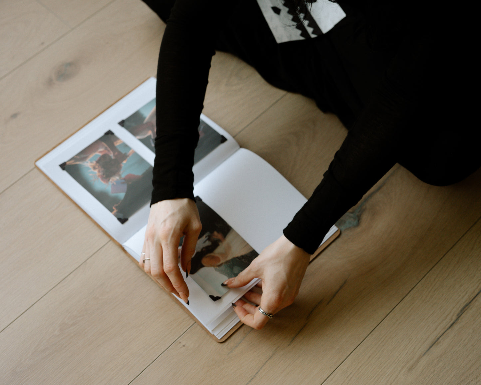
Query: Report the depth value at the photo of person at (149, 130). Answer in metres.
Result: 0.934 m
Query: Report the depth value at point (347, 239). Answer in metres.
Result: 0.890 m
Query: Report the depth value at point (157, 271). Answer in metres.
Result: 0.783 m
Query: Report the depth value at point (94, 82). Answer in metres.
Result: 1.009 m
